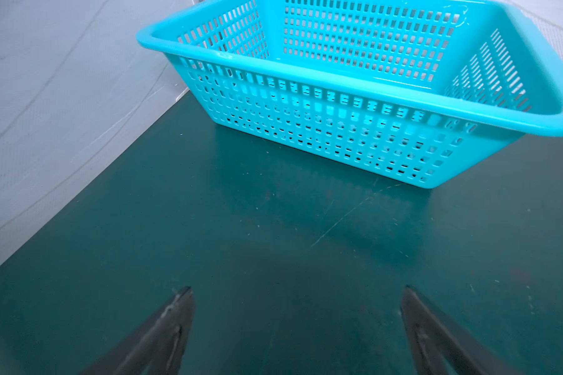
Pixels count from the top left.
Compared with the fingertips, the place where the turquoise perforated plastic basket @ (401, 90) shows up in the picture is higher.
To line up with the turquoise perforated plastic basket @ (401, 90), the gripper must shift right.
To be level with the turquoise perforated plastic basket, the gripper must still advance 8.6 cm.
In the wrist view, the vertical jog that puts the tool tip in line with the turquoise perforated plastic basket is 7.6 cm up.
